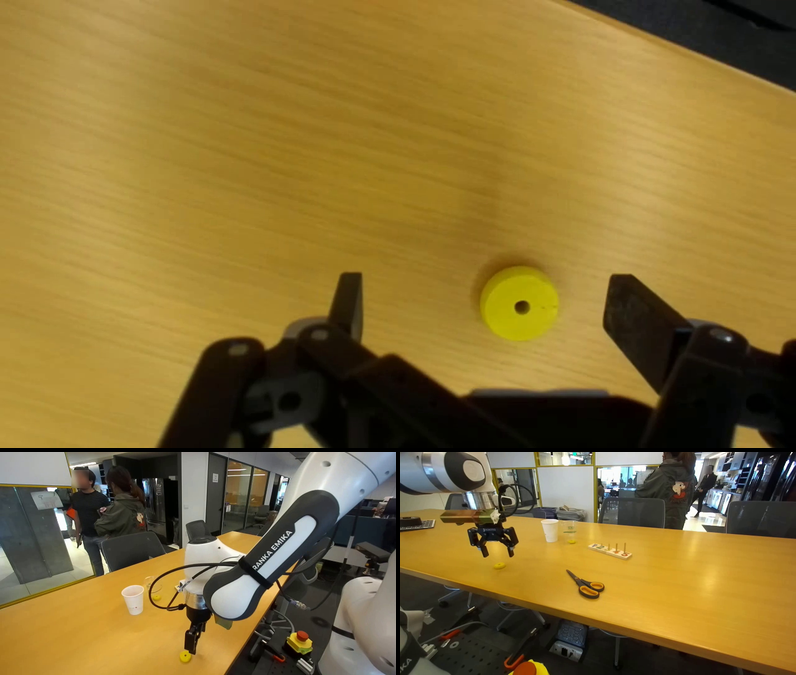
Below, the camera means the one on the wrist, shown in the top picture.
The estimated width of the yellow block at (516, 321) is 3.8cm.
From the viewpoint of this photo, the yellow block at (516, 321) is 21.9cm away.
